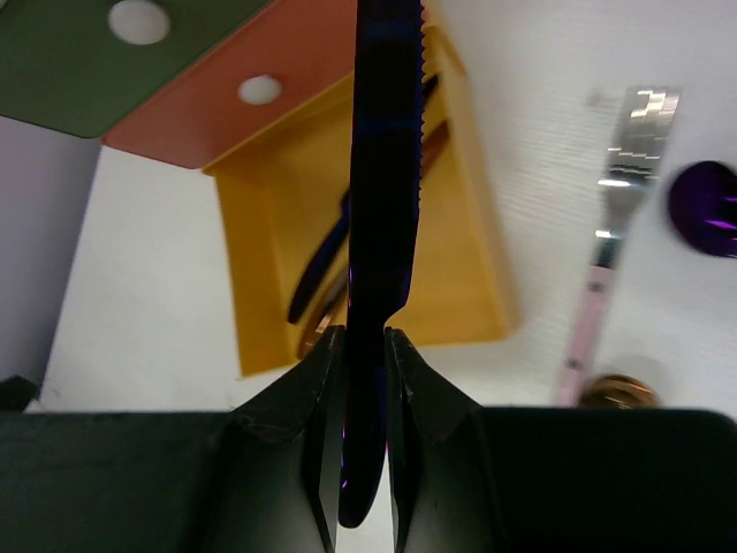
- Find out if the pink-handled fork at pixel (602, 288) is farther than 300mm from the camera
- No.
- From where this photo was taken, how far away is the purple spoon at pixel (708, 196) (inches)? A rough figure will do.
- It's roughly 9in from the lens.
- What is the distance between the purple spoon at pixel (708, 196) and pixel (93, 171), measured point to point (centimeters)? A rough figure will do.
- Just about 60cm.
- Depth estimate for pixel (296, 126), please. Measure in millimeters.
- Looks like 366mm.
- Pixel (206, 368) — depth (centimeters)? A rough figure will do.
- Estimated at 41cm.
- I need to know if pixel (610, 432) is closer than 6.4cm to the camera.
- Yes.
